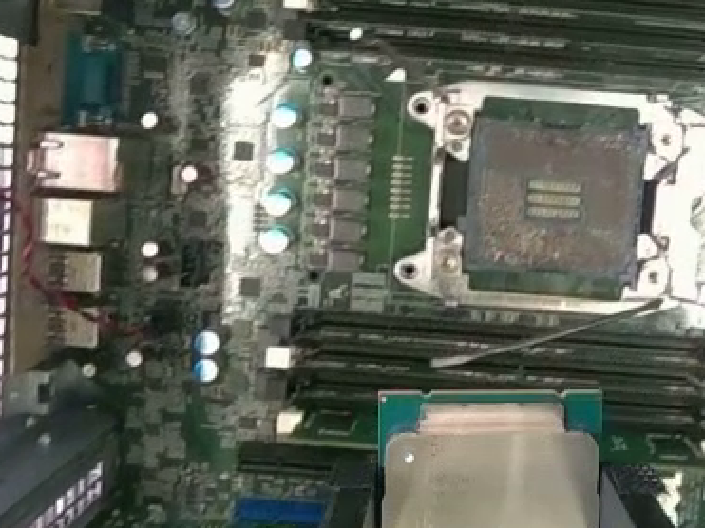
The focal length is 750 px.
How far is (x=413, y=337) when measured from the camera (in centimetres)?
26.2

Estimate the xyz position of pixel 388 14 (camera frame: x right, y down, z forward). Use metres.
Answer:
(0.012, -0.084, 0.249)

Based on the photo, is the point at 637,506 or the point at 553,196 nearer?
the point at 637,506

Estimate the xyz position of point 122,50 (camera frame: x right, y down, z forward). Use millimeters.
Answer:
(-78, -73, 261)

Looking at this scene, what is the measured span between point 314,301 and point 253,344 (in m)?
0.03

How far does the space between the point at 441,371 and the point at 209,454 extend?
8.7 centimetres

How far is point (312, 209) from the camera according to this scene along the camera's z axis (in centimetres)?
26.1

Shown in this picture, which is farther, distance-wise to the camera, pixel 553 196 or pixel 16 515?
pixel 553 196

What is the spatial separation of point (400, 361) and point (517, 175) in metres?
0.08

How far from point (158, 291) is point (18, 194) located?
57mm

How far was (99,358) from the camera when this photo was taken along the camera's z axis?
27.2 centimetres

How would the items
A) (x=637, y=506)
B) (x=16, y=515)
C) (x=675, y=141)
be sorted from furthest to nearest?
(x=675, y=141), (x=16, y=515), (x=637, y=506)

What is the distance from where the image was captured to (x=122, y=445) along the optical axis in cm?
28.0

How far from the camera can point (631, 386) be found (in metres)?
0.25

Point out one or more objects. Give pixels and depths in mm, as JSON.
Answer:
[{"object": "board", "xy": [183, 76], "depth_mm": 260}, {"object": "open socket", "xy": [552, 196], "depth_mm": 249}, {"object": "thin lever", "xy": [546, 339], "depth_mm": 256}, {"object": "cpu", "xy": [489, 509], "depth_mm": 147}]

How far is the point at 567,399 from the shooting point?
0.15 metres

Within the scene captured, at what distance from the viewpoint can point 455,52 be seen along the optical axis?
0.25m

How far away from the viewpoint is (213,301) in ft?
0.88
